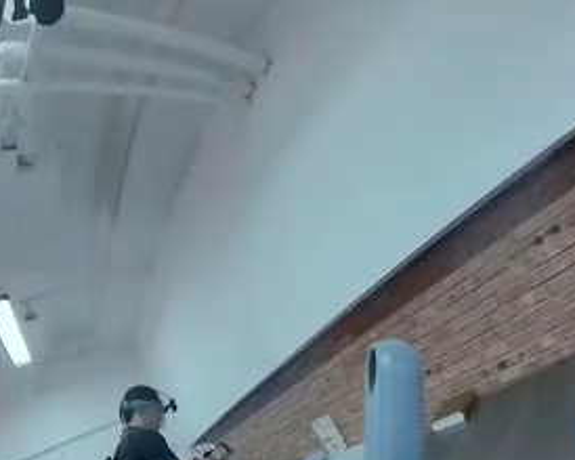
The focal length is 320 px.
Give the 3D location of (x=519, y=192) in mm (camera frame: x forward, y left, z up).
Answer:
(945, -787, 184)

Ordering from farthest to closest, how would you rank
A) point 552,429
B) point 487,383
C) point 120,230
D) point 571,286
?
point 120,230 > point 487,383 > point 571,286 > point 552,429

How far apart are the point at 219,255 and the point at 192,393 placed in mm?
1742

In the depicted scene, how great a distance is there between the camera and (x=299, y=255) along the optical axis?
5.406 ft

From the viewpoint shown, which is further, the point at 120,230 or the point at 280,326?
the point at 120,230

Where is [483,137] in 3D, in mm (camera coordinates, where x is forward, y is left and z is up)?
(944, -616, 347)

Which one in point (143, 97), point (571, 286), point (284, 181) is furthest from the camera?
point (143, 97)

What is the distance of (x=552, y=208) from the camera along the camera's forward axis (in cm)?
85.0

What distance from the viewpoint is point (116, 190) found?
100.21 inches

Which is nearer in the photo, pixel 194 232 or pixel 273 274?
pixel 273 274

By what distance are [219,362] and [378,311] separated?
62.77 inches

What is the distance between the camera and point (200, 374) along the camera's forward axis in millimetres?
2824

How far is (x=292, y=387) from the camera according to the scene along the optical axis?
198.2 cm

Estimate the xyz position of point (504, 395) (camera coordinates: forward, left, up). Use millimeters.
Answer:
(829, -755, -568)

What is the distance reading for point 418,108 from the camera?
1.137 meters

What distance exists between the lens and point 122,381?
401.0 cm

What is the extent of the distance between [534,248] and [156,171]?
8.330 feet

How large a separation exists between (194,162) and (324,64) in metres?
1.340

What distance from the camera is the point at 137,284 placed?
3.618 metres

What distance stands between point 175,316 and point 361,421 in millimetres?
2166

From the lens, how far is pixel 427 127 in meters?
1.111

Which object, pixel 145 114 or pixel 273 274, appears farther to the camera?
pixel 145 114

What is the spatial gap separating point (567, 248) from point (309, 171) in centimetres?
116.2
